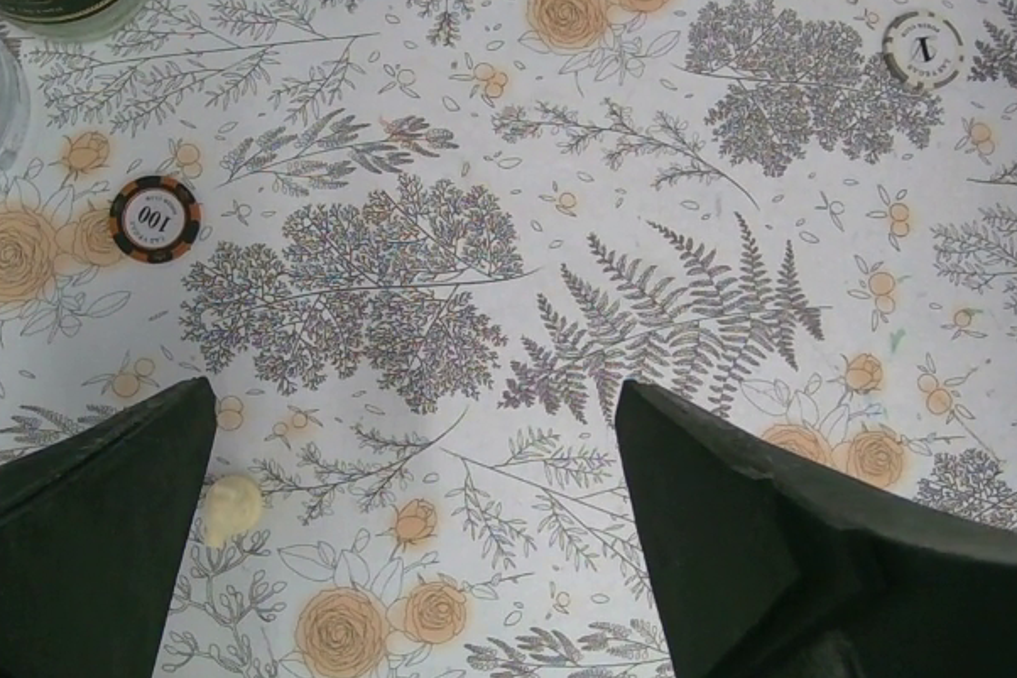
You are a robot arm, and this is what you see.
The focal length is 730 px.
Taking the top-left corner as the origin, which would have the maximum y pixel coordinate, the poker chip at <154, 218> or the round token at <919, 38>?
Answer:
The poker chip
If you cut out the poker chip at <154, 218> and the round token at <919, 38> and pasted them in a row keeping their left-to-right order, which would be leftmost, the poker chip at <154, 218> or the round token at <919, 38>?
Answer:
The poker chip
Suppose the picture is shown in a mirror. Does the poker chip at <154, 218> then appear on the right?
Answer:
Yes
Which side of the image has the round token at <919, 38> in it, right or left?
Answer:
Right
